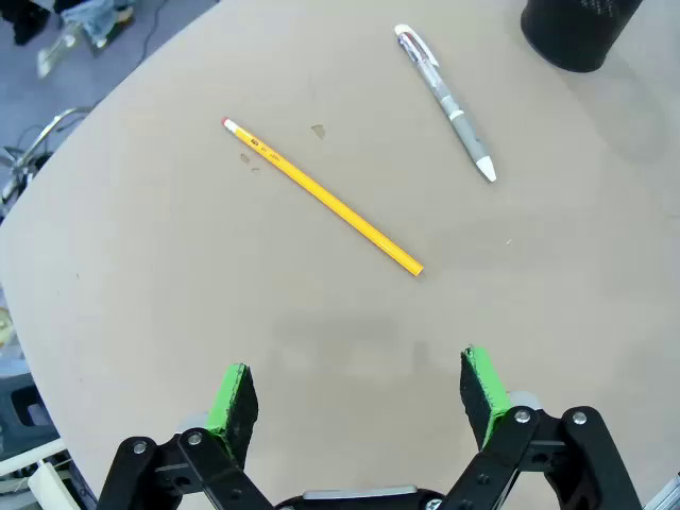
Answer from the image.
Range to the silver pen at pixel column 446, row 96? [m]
about 0.247 meters
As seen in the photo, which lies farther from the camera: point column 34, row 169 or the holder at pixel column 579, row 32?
point column 34, row 169
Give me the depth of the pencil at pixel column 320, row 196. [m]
about 0.257 meters
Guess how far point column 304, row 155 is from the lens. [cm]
about 26.8 centimeters
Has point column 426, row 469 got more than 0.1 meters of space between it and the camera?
yes
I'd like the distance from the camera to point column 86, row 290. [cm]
about 29.0 centimeters
